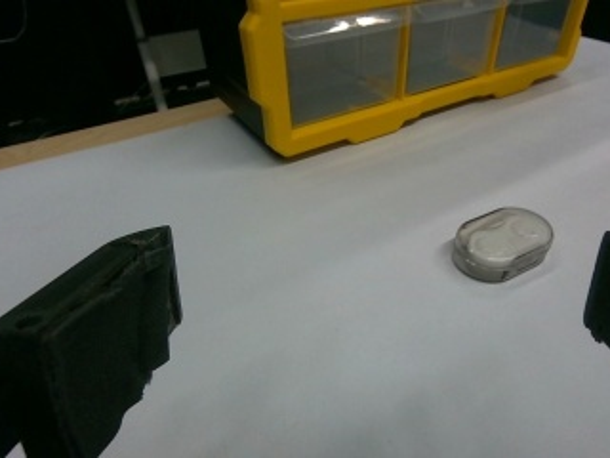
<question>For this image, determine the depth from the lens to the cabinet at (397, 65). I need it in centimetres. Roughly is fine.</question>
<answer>I'd estimate 37 centimetres.</answer>
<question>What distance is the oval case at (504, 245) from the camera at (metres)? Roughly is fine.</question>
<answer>I'd say 0.24 metres.</answer>
